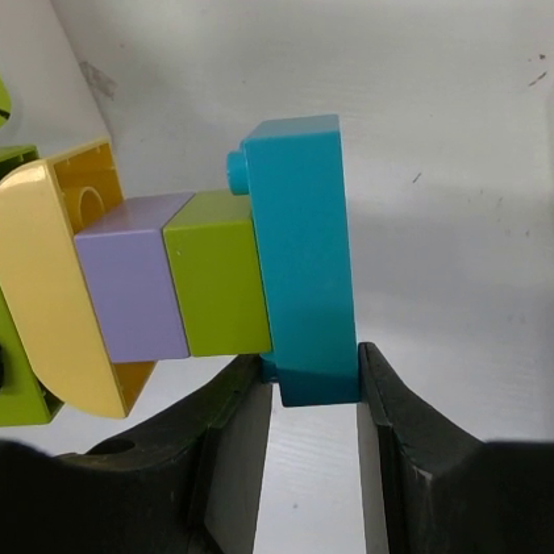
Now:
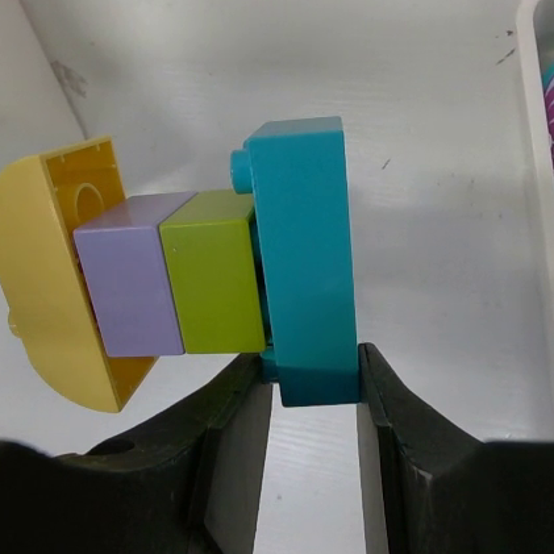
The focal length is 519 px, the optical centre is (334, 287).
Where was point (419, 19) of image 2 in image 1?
[454, 38]
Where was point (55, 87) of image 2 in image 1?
[83, 88]
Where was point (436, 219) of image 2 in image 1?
[464, 234]
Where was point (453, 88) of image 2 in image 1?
[485, 107]
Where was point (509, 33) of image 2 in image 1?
[542, 57]
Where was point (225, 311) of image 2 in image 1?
moved
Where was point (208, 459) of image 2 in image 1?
on the gripper
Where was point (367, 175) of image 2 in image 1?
[397, 189]
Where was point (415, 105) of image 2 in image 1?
[447, 122]
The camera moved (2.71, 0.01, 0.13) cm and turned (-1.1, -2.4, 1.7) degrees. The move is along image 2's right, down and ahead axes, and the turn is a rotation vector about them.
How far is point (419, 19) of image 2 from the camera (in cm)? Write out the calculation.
Match in image 1: (454, 38)
Lens distortion: small
Corrected for the turn = (454, 38) rotated by (1.1, 2.4, -1.7) degrees = (471, 19)
Disparity in x = 471 - 419 = 52 px
Pixels from centre = 471 - 334 = 137 px
Depth = (focal length * move right - pixels from centre * move ahead) / disparity = (519 * 2.71 - 137 * 0.13) / 52 = (1406.49 - 17.81) / 52 = 1388.68 / 52 = 26.7 cm
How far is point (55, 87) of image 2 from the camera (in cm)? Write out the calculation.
Match in image 1: (83, 88)
Lens distortion: small
Corrected for the turn = (83, 88) rotated by (1.1, 2.4, -1.7) degrees = (102, 88)
Disparity in x = 102 - 55 = 47 px
Pixels from centre = 102 - 334 = -232 px
Depth = (focal length * move right - pixels from centre * move ahead) / disparity = (519 * 2.71 - (-232) * 0.13) / 47 = (1406.49 - (-30.16)) / 47 = 1436.65 / 47 = 30.6 cm
